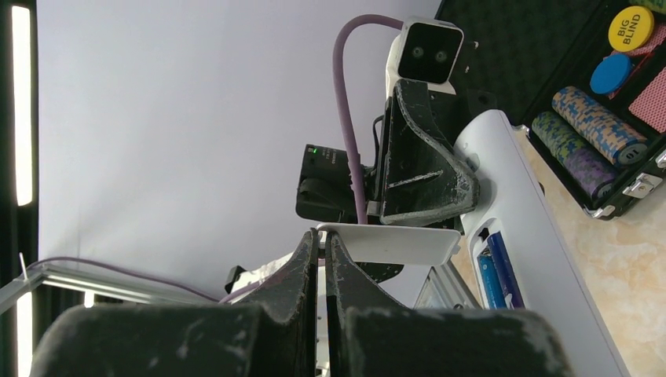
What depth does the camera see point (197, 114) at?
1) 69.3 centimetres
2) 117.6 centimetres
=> 1) 69.3 centimetres
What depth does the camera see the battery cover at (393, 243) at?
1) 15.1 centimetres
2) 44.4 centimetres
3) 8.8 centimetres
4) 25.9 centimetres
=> 1) 15.1 centimetres
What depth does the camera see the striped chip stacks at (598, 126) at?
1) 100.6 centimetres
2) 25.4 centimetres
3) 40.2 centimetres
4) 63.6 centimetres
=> 3) 40.2 centimetres
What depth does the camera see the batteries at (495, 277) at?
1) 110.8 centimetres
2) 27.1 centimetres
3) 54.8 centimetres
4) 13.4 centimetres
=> 4) 13.4 centimetres
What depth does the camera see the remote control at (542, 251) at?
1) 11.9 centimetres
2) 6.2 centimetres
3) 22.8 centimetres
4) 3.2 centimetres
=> 1) 11.9 centimetres
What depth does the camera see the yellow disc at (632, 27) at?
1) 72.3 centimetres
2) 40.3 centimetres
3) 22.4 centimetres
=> 2) 40.3 centimetres
